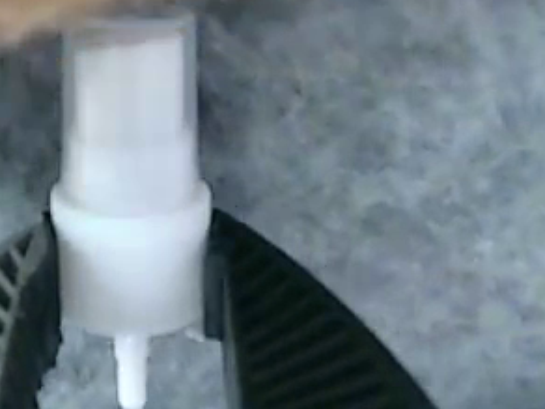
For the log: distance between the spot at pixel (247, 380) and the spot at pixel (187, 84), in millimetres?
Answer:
40 mm
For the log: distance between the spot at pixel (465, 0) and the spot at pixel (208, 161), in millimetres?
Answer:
41 mm
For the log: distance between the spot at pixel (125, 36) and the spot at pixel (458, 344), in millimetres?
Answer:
70 mm
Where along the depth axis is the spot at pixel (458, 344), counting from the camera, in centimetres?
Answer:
13.4 cm
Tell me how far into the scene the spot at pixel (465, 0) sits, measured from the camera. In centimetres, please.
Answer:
11.5 cm
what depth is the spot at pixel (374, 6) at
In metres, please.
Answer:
0.114 m
